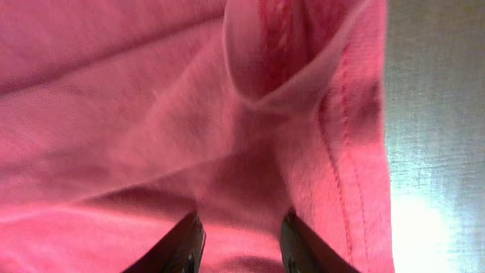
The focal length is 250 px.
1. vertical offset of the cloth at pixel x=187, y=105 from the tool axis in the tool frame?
Up 4.4 cm.
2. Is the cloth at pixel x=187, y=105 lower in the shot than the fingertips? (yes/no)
No.
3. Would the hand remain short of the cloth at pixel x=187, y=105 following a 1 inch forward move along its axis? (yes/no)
No.
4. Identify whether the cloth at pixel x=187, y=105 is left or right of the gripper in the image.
Left.
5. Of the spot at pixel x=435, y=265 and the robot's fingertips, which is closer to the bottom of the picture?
The spot at pixel x=435, y=265.
